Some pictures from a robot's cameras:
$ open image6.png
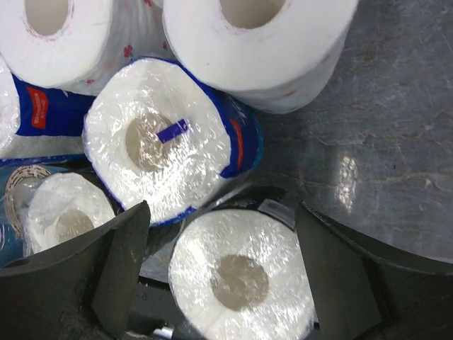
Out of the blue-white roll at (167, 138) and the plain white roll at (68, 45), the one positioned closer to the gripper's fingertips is the blue-white roll.
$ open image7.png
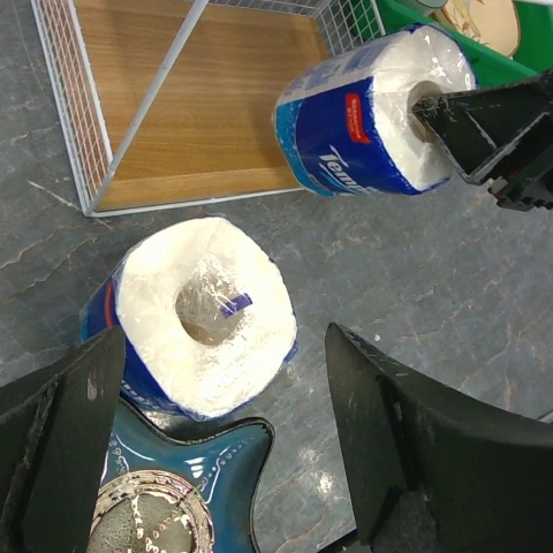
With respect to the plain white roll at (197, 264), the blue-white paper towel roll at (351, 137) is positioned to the right in the frame.
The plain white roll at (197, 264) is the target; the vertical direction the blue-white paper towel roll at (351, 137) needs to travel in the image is down.
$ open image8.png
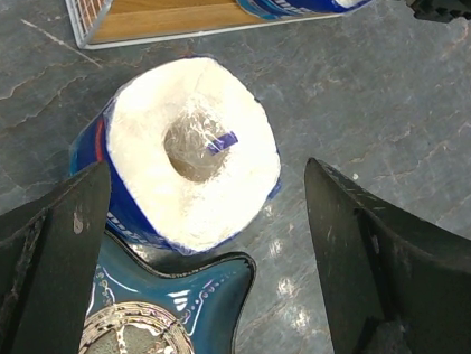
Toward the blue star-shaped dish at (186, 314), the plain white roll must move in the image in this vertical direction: down.
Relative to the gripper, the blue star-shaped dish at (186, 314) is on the left.
